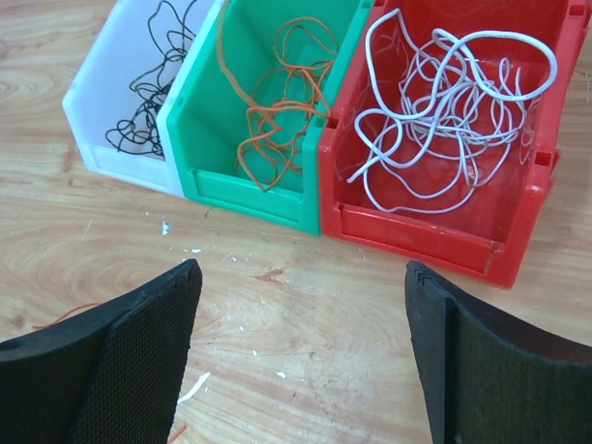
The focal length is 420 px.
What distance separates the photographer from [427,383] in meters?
0.117

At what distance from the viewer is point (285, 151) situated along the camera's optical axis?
0.343 meters

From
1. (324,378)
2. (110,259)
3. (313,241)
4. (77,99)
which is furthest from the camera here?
(110,259)

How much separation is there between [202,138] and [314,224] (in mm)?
114

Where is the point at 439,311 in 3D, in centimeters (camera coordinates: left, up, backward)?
(-3.7, -2.3, -10.4)

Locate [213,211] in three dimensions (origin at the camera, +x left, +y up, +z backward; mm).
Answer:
(69, 9, -358)

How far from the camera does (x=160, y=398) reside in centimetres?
11.3

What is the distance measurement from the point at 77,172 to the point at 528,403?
46.9 cm

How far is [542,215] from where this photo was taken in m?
0.255

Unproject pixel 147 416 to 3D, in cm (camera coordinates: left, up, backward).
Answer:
(3.7, -4.8, -10.5)

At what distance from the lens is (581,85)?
270 mm

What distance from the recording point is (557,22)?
0.219 m

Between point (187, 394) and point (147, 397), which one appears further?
point (187, 394)

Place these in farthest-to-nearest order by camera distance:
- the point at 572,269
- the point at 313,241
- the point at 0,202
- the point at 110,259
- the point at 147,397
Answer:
the point at 0,202
the point at 110,259
the point at 313,241
the point at 572,269
the point at 147,397

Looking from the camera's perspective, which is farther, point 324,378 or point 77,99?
point 77,99

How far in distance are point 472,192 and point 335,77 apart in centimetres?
11.7

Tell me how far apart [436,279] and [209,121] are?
0.247m

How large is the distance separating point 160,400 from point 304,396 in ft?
0.605

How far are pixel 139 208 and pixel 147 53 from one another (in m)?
0.145

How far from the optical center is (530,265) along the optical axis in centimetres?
24.9

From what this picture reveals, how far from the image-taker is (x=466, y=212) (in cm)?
27.0

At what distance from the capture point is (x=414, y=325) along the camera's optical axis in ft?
0.433
